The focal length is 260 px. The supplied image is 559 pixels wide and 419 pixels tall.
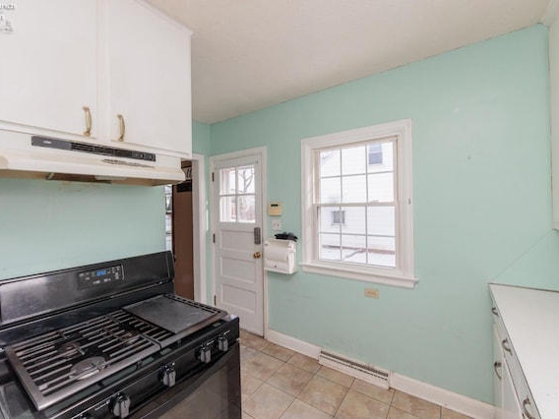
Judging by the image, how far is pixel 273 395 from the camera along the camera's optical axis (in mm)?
1976

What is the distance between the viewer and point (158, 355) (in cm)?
102

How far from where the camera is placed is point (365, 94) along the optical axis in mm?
2113

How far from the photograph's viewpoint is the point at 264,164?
2.76 m

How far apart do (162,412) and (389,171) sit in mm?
2037

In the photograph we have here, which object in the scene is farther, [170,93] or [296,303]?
[296,303]

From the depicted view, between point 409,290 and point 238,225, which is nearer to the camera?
point 409,290

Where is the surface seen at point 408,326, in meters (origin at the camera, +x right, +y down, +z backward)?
(1.01, 0.90, -1.94)

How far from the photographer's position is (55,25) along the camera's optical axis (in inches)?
42.2

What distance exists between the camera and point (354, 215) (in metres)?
2.26

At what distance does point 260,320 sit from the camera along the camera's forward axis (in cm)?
288

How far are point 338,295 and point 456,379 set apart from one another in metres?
0.99

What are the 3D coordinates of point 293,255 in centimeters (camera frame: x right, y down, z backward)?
(15, 45, -253)

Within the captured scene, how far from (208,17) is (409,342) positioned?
257 centimetres

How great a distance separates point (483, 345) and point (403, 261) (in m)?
0.72

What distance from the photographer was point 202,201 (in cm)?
323

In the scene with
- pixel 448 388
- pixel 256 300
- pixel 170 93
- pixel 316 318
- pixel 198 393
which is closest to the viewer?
pixel 198 393

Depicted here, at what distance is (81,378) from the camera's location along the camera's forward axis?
87 cm

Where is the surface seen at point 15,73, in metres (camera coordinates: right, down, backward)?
(-0.95, -0.49, -0.98)

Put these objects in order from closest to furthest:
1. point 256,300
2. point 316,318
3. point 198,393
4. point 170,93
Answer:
point 198,393, point 170,93, point 316,318, point 256,300

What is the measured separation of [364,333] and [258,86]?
2337mm

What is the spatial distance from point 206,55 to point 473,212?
7.06 feet

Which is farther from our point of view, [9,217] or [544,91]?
[544,91]
